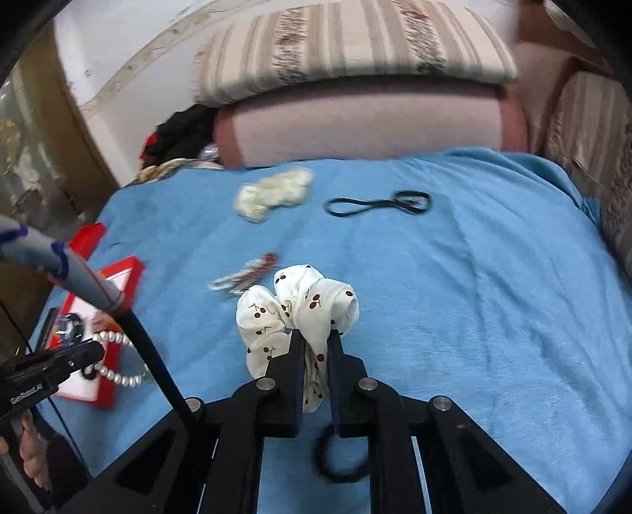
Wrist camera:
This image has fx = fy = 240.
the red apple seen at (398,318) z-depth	Not visible.
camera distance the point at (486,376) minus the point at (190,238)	-23.0 cm.
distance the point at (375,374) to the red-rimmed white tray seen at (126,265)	44.7 cm.
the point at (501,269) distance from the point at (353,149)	39.7 cm.
